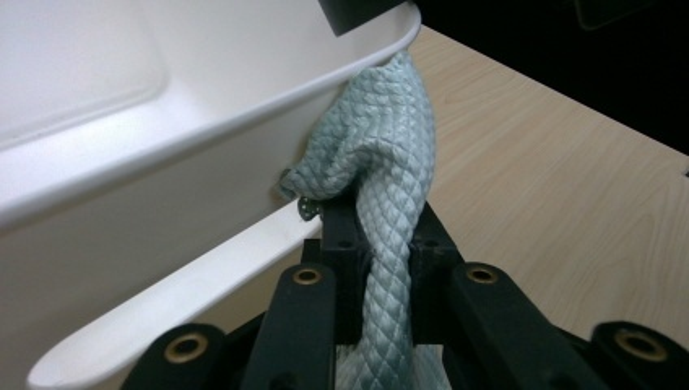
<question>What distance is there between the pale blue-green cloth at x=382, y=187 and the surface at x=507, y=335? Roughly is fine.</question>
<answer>43 mm</answer>
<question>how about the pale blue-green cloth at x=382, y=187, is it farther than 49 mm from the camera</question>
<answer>yes</answer>
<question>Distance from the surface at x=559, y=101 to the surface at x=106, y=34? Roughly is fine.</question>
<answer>417 mm</answer>
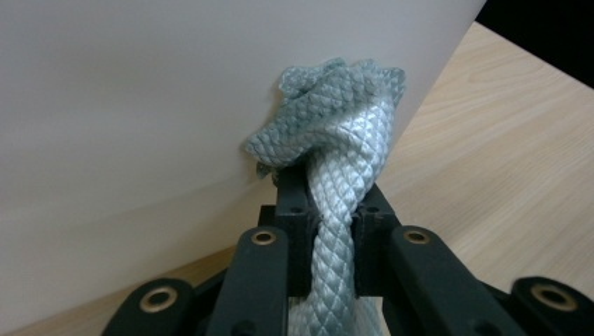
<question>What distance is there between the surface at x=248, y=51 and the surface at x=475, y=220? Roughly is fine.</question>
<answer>186 mm</answer>
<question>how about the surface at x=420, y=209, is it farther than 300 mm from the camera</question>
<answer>no</answer>
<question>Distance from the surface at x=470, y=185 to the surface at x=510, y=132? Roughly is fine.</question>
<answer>86 mm</answer>
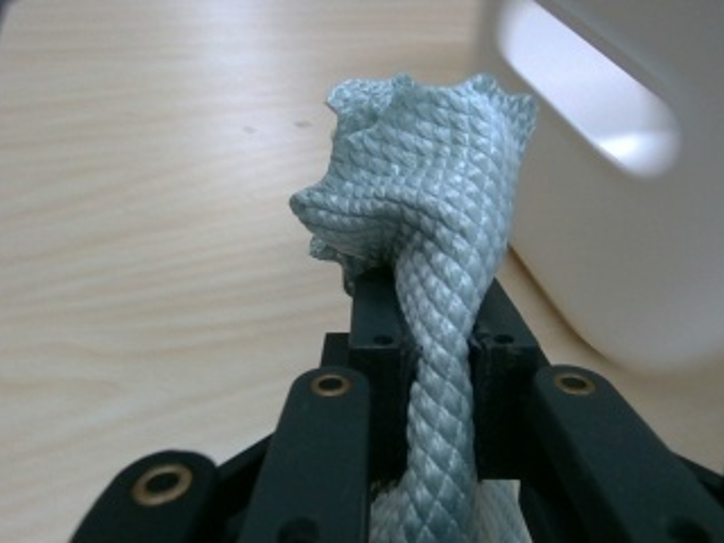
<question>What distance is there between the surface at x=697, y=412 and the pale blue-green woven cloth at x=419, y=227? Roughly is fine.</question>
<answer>189 mm</answer>
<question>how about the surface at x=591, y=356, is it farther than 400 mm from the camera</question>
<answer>no</answer>
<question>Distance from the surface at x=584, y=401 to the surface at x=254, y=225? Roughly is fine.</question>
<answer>210 mm</answer>
